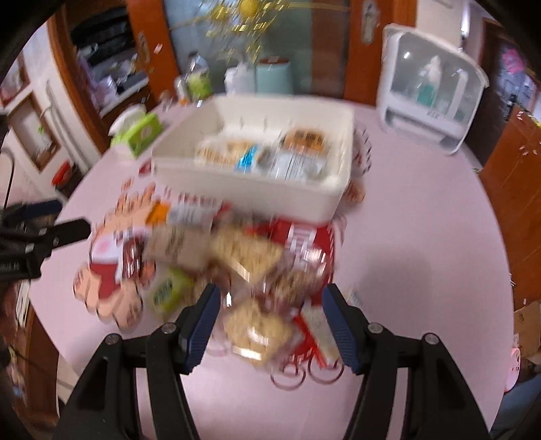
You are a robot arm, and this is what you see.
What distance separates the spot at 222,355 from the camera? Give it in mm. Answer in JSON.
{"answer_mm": 207}
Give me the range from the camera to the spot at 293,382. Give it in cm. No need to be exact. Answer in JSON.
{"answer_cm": 19}
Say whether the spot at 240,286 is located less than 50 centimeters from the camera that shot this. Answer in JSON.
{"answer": true}
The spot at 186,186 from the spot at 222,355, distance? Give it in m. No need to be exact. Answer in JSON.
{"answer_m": 0.25}
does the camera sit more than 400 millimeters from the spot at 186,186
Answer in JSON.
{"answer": false}
